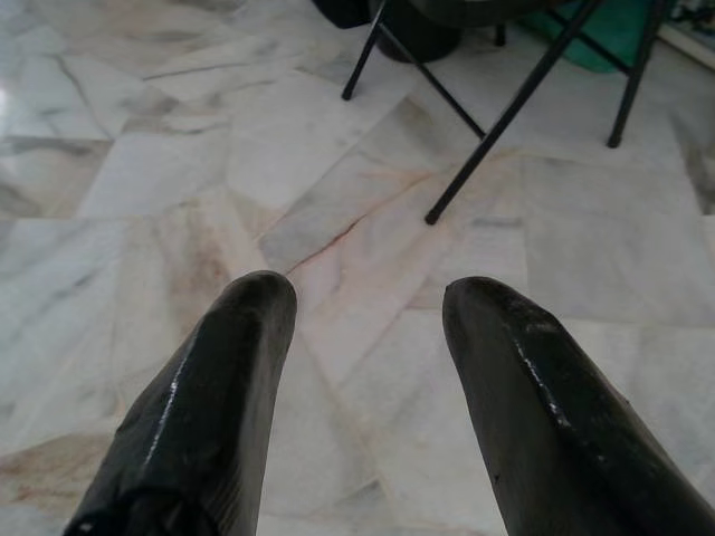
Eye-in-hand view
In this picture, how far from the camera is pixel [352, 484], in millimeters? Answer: 662
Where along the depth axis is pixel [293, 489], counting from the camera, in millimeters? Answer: 665
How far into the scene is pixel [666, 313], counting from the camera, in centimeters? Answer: 77.2
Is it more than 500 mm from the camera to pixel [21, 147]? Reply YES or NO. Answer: YES
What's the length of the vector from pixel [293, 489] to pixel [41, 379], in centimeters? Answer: 50.9
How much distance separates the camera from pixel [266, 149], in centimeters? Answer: 102.0
